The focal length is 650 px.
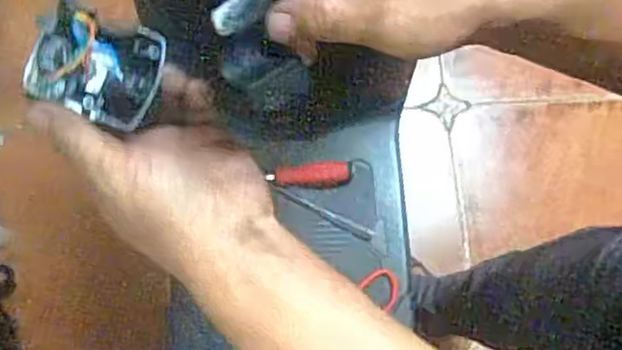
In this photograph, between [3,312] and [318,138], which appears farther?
[3,312]

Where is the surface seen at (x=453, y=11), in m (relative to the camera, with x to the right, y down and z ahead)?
(0.064, -0.074, 0.305)

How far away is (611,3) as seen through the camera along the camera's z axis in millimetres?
329

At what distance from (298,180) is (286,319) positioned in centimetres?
63.2

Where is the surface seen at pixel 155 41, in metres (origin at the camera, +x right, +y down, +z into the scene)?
(-0.079, -0.067, 0.323)

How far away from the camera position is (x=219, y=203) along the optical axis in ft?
0.985

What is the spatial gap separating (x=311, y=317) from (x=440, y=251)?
3.508ft

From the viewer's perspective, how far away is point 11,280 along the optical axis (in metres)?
1.138

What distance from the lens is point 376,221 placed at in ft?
3.073

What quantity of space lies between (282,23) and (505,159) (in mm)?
984

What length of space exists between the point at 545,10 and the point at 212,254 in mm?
193

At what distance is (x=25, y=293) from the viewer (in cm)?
117.8

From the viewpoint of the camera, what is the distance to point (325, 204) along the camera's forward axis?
0.932 metres

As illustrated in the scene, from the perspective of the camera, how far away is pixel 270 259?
0.299 metres

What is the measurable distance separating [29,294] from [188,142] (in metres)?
0.992

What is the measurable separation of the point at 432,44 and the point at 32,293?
108.7cm

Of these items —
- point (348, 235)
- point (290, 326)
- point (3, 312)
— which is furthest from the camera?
point (3, 312)

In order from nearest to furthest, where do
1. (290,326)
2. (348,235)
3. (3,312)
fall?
(290,326), (348,235), (3,312)

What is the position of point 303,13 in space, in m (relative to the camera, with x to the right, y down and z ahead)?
(-0.004, -0.076, 0.307)

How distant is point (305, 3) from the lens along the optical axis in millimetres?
307

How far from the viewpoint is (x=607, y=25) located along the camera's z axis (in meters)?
0.331

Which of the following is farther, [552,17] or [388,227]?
[388,227]

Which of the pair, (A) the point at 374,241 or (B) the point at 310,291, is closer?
(B) the point at 310,291
